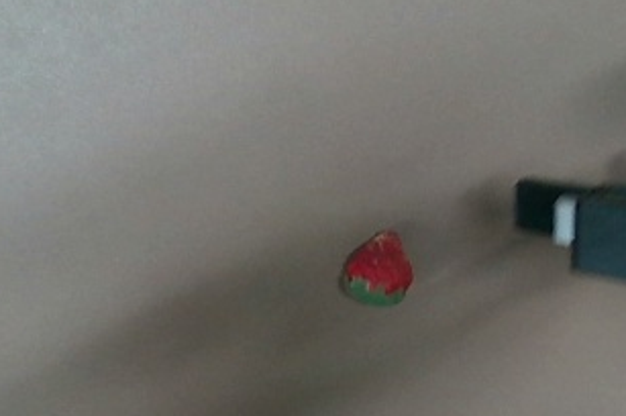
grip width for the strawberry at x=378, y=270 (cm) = 3.3
